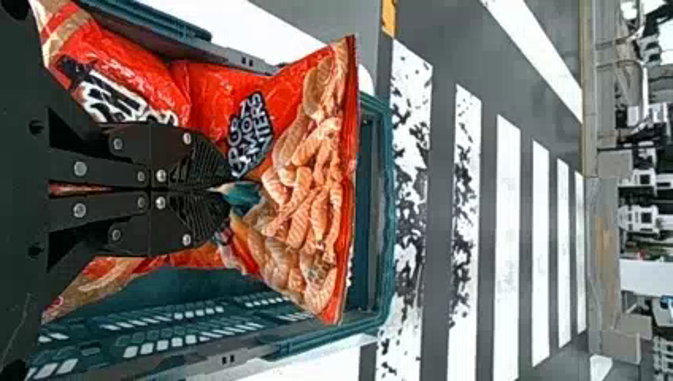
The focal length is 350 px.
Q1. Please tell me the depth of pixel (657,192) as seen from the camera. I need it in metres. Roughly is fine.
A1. 7.02m

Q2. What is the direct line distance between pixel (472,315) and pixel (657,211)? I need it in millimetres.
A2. 7294mm

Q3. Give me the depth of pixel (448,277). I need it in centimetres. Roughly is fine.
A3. 220cm

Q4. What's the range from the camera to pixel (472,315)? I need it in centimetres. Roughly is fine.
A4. 242cm

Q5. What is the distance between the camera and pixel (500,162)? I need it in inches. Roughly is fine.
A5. 114in

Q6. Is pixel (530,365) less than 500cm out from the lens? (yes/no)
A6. yes

